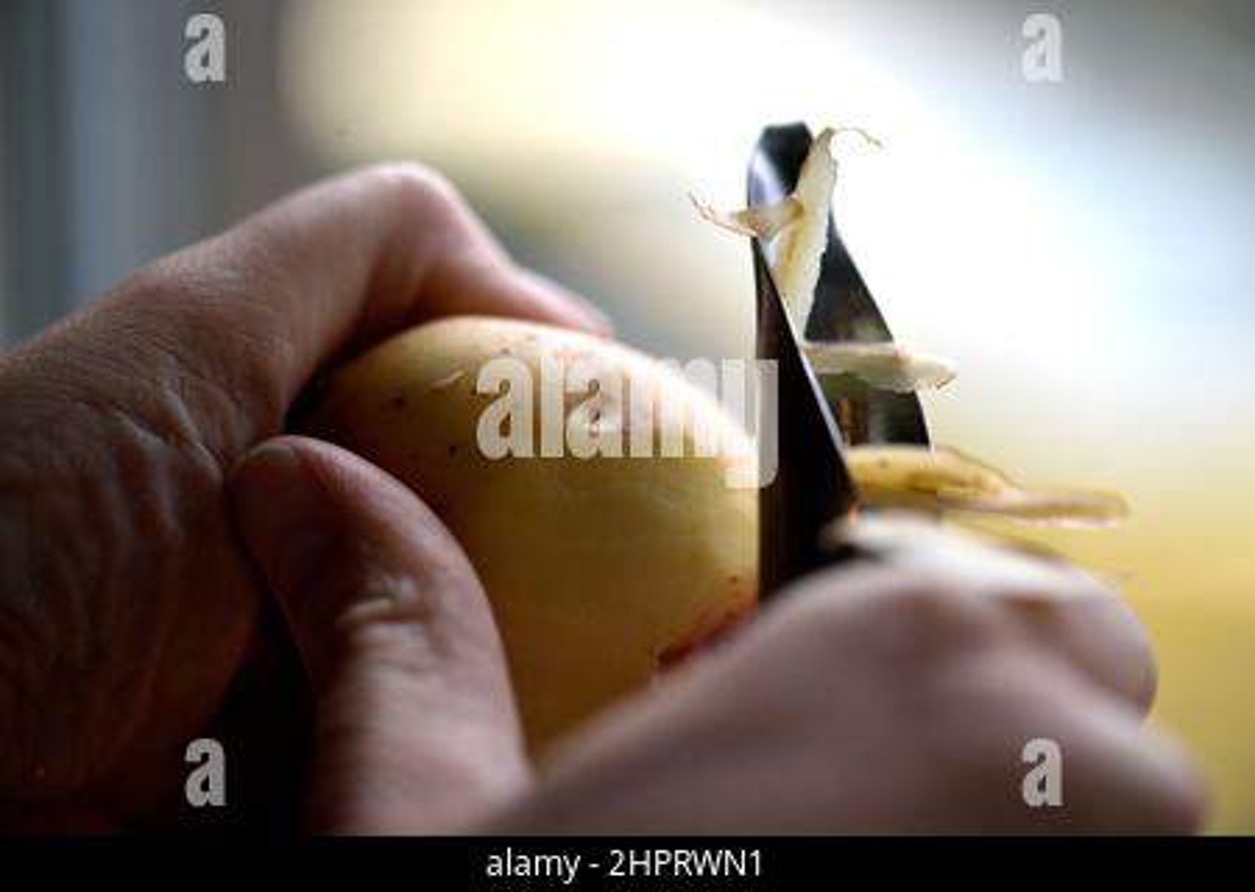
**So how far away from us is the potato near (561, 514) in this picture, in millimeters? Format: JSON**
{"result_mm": 370}

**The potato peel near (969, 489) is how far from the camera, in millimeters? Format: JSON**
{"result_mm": 333}

